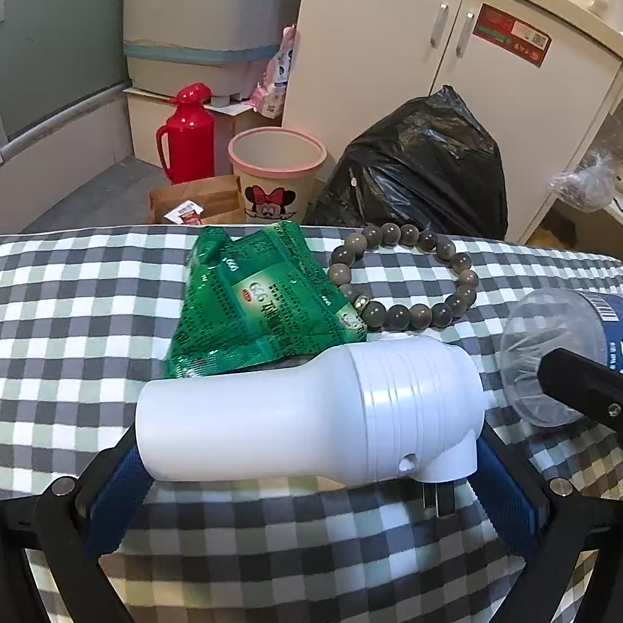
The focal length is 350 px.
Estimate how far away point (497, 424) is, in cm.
13.4
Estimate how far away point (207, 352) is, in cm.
12.1
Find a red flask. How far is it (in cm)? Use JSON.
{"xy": [188, 129], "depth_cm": 67.6}
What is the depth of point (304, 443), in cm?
8.5
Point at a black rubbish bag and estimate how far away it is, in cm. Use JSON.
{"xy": [426, 167], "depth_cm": 59.1}
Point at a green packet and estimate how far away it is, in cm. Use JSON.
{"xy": [260, 301], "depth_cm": 12.1}
